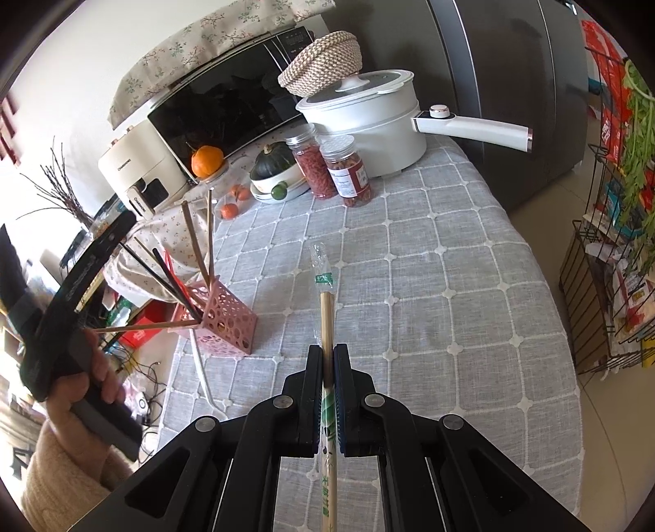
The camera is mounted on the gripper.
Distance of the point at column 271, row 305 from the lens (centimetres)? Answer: 37cm.
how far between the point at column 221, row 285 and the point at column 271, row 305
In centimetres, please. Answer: 9cm.
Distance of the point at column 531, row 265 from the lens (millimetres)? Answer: 244mm.
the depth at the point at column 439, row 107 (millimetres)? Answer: 308mm.
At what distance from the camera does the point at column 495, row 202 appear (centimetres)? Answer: 31cm.
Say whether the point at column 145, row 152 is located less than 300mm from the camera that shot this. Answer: No.
